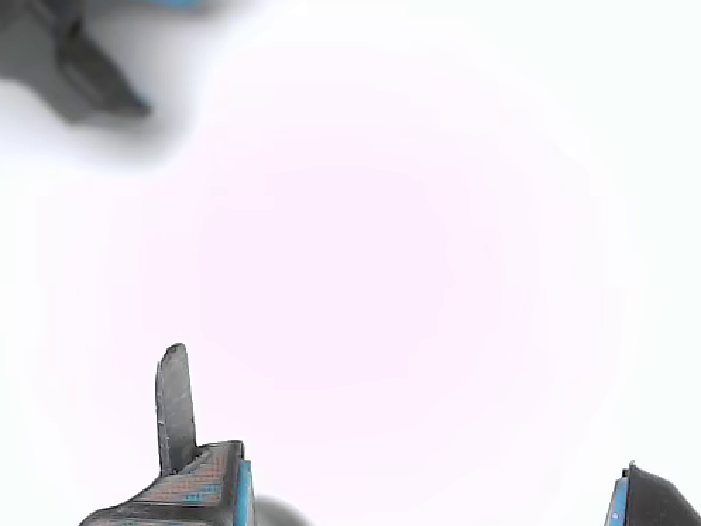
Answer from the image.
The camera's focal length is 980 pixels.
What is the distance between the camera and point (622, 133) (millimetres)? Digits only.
347
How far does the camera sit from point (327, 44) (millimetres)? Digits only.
391
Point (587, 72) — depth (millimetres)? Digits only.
357
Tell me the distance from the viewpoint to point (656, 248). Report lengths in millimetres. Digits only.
334
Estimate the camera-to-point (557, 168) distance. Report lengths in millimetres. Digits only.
352
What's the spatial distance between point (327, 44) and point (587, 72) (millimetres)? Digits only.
107
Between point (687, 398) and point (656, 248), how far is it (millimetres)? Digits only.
55
